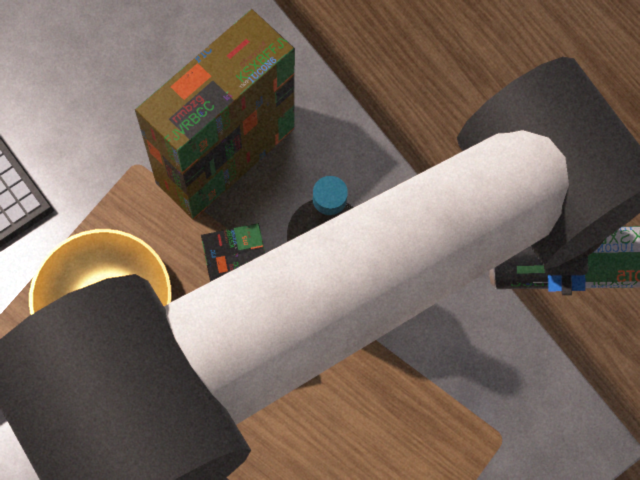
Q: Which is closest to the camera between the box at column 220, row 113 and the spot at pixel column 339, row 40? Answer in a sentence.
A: The box at column 220, row 113 and the spot at pixel column 339, row 40 differ in depth, and the closer of them is the box at column 220, row 113.
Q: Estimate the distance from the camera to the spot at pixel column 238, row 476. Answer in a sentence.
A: The range from the camera to the spot at pixel column 238, row 476 is 1.30 meters.
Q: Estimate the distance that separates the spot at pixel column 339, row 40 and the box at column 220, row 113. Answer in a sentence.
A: The estimated distance from the box at column 220, row 113 to the spot at pixel column 339, row 40 is 1.20 meters.
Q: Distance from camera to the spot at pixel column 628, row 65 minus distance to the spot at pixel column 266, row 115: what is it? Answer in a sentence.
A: From the viewpoint, the spot at pixel column 628, row 65 is farther than the spot at pixel column 266, row 115 by approximately 1.05 meters.
